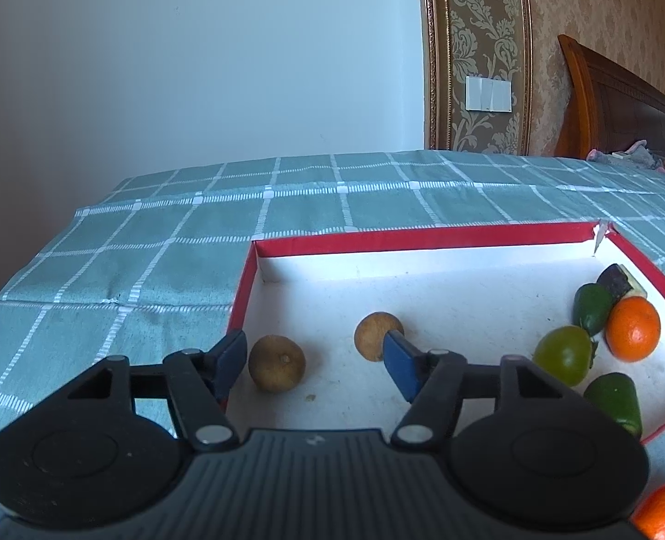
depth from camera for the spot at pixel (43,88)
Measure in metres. I'd say 0.466m.
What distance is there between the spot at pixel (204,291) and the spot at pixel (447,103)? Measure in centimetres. About 72.5cm.
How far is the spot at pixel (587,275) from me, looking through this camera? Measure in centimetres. Depth: 23.7cm.
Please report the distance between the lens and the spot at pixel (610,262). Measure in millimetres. It's 241mm away.
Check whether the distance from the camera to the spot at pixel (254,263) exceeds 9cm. yes
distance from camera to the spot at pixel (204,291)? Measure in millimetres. Close to 247mm.
